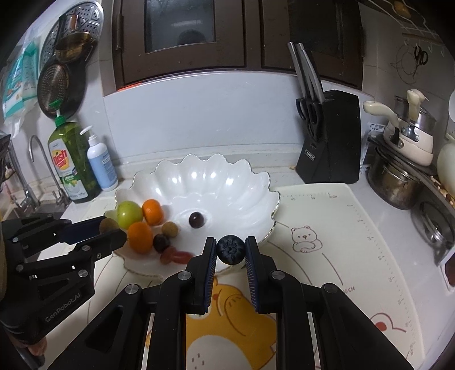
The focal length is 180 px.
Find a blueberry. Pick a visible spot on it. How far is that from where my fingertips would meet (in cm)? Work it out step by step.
Where the fingertips would meet: pixel (231, 244), depth ≈ 12.9 cm
Blueberry: pixel (230, 250), depth ≈ 11.3 cm
Forward = object depth − fingertip depth = 11.3 − 12.9 = -1.6 cm
Right of the fingertips ≈ -0.1 cm
Down from the fingertips ≈ 0.0 cm
Straight-line distance = √(forward² + right² + down²) = √((-1.6)² + (-0.1)² + 0.0²) = 1.6 cm
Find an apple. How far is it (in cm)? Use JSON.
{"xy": [129, 214], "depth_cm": 24.0}
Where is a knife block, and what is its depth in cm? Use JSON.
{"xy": [331, 142], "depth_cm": 31.4}
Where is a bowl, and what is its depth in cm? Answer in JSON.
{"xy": [216, 182], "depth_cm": 36.0}
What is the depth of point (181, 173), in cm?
36.8
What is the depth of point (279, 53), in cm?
33.9
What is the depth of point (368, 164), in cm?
41.4
